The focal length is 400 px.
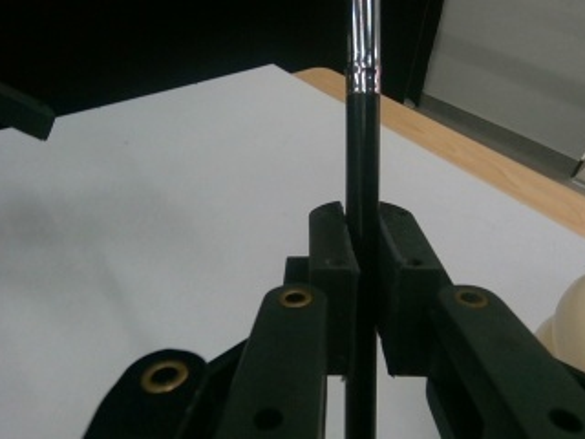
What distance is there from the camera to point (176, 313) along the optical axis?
0.267 metres

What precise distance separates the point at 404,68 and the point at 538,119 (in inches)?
25.29

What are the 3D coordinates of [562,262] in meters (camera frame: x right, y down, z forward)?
(0.216, 0.035, 0.301)

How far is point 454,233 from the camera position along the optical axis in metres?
0.325

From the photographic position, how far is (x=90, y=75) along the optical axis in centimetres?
78.2

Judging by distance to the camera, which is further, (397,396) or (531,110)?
(531,110)

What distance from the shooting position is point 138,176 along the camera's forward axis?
0.376 meters

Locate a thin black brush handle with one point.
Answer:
(361, 138)

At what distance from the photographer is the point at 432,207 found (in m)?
0.351

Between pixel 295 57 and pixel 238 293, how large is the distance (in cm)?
100.4

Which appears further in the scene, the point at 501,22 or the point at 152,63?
the point at 501,22

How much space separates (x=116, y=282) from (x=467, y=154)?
38.9 centimetres

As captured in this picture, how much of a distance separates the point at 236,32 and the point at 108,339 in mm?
882

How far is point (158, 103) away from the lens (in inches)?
19.01

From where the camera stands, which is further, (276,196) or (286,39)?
(286,39)

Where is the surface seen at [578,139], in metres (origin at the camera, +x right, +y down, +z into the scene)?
(1.083, -0.301, 1.420)

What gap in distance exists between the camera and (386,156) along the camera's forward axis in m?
0.410

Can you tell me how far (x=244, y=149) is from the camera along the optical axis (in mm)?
415
